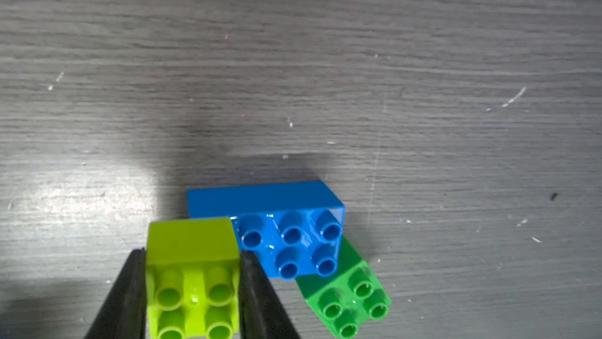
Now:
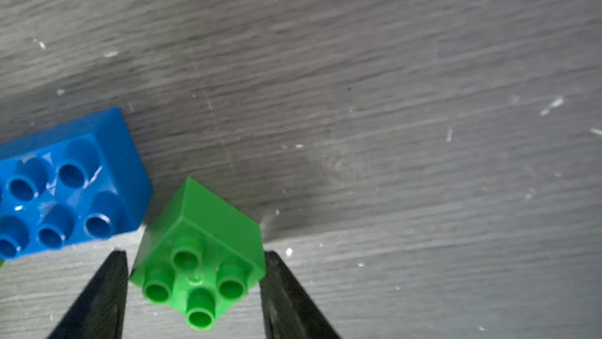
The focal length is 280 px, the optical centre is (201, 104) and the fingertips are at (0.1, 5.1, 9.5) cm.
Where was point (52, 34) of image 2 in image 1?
[302, 120]
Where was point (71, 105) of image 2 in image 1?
[287, 167]
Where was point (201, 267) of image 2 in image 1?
[368, 295]
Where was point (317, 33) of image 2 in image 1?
[443, 161]
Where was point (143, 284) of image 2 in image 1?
[325, 304]
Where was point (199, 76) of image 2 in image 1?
[375, 169]
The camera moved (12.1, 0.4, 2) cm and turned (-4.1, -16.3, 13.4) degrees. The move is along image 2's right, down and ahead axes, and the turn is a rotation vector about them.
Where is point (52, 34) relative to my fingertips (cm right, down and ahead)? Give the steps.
In image 1: (302, 120)
Lens distortion: small
Corrected for the turn = (302, 120) rotated by (4.1, 16.3, -13.4) degrees = (404, 63)
Disparity in x = 404 - 52 = 352 px
Pixels from centre = 404 - 201 = 203 px
Depth = (focal length * move right - pixels from centre * move ahead) / disparity = (280 * 12.1 - 203 * 2) / 352 = (3388 - 406) / 352 = 2982 / 352 = 8.5 cm
Right of the camera = (x - centre x) * depth / focal length = (52 - 201) * 8.5 / 280 = -4.5 cm
Down from the camera = (y - centre y) * depth / focal length = (34 - 104) * 8.5 / 280 = -2.1 cm
From the fingertips = (right, down, depth) - fingertips = (-4.5, -2.1, 8.5) - (0.1, 5.1, 9.5) = (-4.6, -7.2, -1.0) cm
Is that point where the fingertips would close? no
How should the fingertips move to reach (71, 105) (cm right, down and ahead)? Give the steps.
In image 1: (287, 167)
Lens distortion: small
Corrected for the turn = (287, 167) rotated by (4.1, 16.3, -13.4) degrees = (395, 119)
Disparity in x = 395 - 71 = 324 px
Pixels from centre = 395 - 201 = 194 px
Depth = (focal length * move right - pixels from centre * move ahead) / disparity = (280 * 12.1 - 194 * 2) / 324 = (3388 - 388) / 324 = 3000 / 324 = 9.3 cm
Right of the camera = (x - centre x) * depth / focal length = (71 - 201) * 9.3 / 280 = -4.3 cm
Down from the camera = (y - centre y) * depth / focal length = (105 - 104) * 9.3 / 280 = 0.0 cm
From the fingertips = (right, down, depth) - fingertips = (-4.3, 0.0, 9.3) - (0.1, 5.1, 9.5) = (-4.4, -5.1, -0.2) cm
Is that point where the fingertips would close? no
